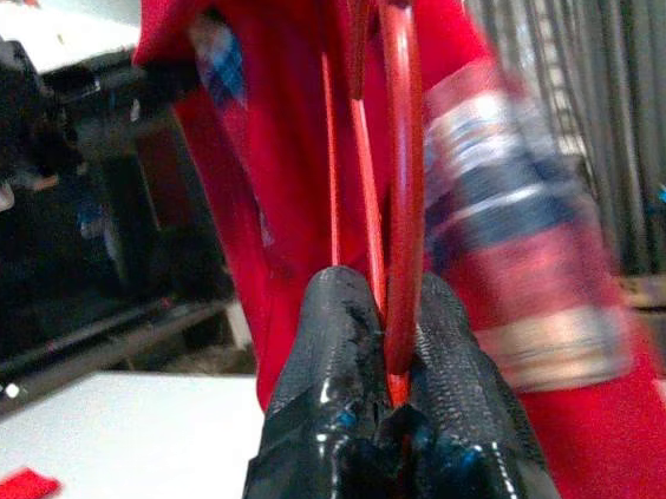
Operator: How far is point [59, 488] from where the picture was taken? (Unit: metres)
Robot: That's 0.643 m.
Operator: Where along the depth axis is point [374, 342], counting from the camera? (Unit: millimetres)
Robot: The depth is 68 mm.
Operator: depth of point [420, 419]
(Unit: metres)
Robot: 0.059 m from the camera.
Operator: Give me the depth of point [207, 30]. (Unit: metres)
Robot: It's about 0.214 m away.
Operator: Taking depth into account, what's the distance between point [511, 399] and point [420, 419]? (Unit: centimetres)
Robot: Somewhere around 1.3 cm.
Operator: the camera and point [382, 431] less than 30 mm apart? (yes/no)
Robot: no
